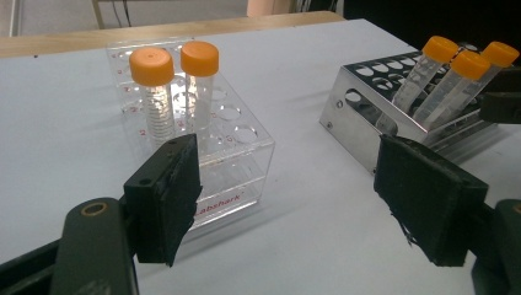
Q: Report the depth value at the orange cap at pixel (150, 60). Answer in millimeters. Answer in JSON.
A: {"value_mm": 130}
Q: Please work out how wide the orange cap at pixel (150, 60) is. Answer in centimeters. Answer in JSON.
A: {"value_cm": 2.1}
